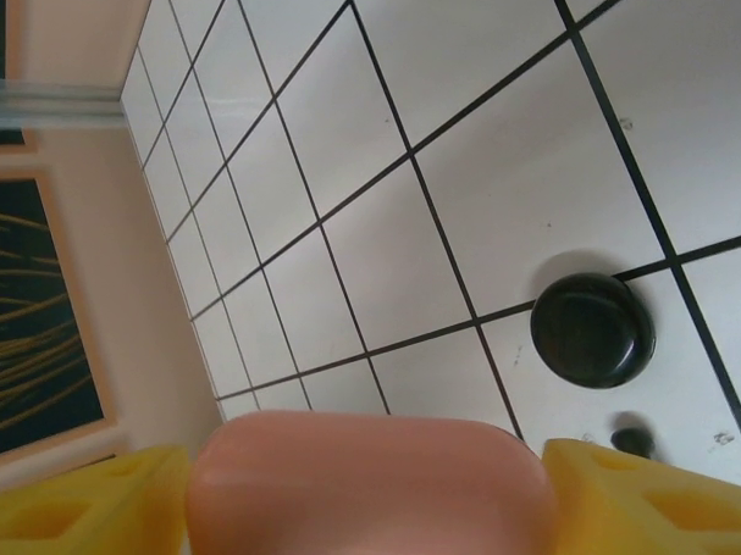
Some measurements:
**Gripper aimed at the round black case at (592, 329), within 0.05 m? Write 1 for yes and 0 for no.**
0

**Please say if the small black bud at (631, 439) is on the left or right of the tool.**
right

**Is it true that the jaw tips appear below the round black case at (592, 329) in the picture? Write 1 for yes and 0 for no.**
1

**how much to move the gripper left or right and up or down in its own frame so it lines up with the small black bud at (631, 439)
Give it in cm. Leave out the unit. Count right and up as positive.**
[12, -8]

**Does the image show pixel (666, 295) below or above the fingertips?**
above

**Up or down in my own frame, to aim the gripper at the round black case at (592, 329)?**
down

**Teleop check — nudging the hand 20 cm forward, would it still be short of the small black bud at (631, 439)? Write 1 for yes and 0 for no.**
0

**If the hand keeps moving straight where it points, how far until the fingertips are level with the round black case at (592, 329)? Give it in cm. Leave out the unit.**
10

